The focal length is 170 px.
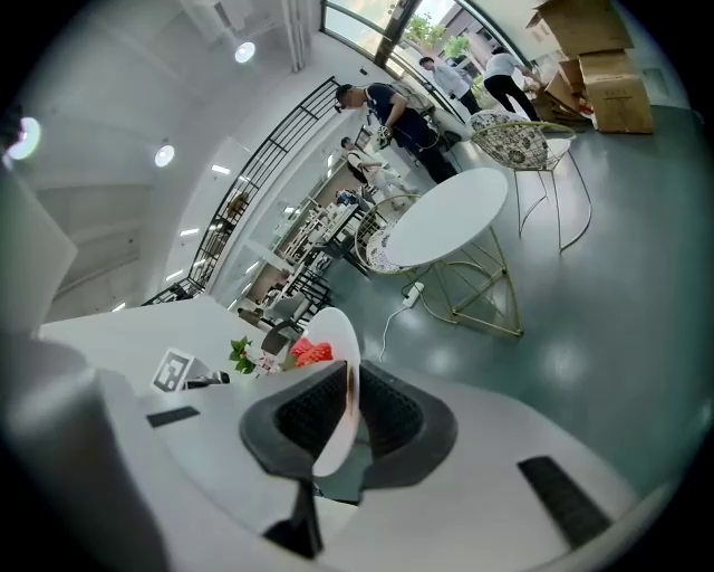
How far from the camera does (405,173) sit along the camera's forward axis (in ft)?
13.799

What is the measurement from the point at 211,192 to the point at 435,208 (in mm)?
5604

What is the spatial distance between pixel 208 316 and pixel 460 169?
5.299 m

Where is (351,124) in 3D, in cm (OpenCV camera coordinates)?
(-10.5, -458.2, 388.6)

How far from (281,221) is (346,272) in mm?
2839

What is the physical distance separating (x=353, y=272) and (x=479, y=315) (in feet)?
7.180

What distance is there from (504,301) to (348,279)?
226.8 cm

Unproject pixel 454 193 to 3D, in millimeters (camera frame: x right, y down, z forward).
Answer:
(356, -316, 518)

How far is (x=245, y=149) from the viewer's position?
3.288 meters

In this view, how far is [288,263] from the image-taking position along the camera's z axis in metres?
4.723

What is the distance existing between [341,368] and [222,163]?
5700 millimetres

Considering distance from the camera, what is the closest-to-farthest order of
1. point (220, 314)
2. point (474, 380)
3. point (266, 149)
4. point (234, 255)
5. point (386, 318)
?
point (474, 380), point (386, 318), point (220, 314), point (266, 149), point (234, 255)

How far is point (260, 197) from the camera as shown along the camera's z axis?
382.4 cm

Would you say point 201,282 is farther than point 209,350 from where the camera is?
Yes

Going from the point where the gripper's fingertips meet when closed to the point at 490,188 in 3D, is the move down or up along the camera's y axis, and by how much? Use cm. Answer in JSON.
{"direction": "up", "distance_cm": 32.3}

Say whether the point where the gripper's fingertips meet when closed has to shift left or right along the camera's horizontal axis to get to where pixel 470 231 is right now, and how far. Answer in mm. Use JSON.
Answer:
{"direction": "right", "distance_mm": 285}

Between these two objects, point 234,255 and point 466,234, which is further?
point 234,255

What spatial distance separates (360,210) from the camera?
211.4cm

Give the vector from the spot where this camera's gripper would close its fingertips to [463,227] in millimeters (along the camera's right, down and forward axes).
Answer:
(289, -195, 280)

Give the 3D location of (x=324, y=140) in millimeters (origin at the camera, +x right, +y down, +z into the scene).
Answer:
(-818, -3675, 3608)

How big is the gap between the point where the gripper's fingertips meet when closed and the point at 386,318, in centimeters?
141.3

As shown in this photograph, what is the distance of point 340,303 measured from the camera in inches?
98.24

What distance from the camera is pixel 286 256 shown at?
469.7 cm

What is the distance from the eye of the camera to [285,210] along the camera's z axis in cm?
439.4

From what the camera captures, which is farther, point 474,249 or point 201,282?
point 201,282

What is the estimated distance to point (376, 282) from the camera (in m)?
2.019

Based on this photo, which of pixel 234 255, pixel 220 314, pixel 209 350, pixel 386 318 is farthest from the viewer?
pixel 234 255
